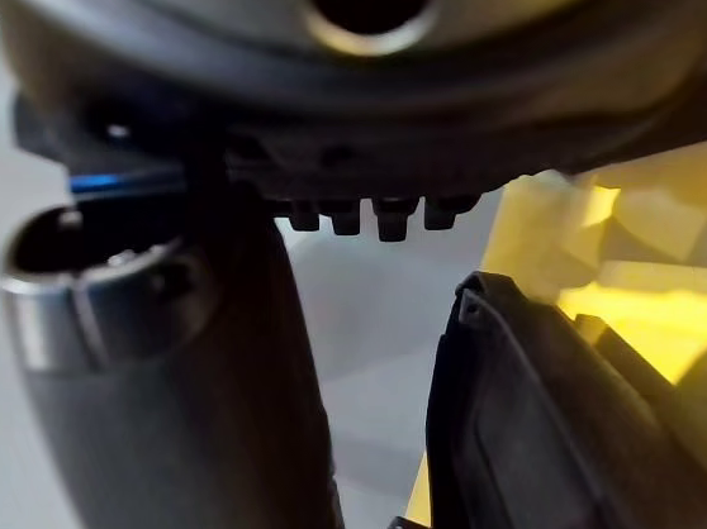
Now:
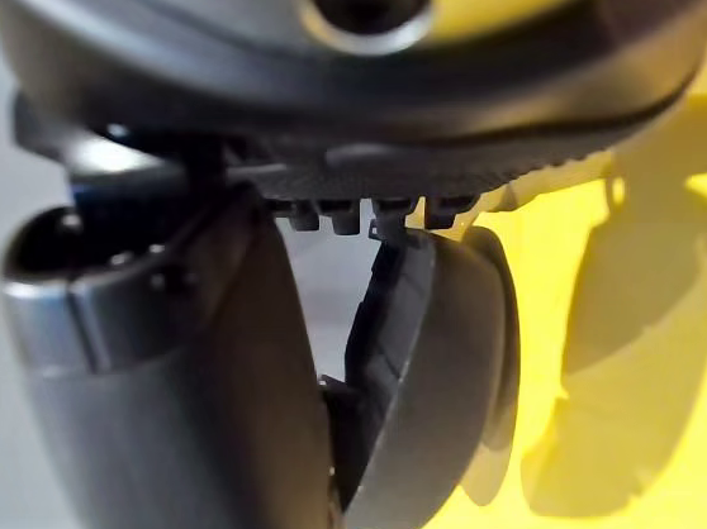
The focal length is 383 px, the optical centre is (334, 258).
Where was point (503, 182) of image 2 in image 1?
on the gripper
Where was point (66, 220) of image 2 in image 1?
on the gripper
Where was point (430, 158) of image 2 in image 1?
on the gripper
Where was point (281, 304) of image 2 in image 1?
on the gripper
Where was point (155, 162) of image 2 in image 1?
moved
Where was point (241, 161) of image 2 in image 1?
on the gripper
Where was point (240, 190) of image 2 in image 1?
on the gripper
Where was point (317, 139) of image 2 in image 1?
on the gripper
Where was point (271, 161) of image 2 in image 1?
on the gripper
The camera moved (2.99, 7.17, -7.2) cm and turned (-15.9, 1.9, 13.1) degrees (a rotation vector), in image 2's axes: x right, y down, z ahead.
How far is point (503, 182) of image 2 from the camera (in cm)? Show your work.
Same point in image 1: it moves with the camera, so can't triangulate
Depth by eye ~ 7.2 cm
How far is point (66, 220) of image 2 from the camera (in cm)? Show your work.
Same point in image 1: it moves with the camera, so can't triangulate
Depth by eye ~ 5.8 cm
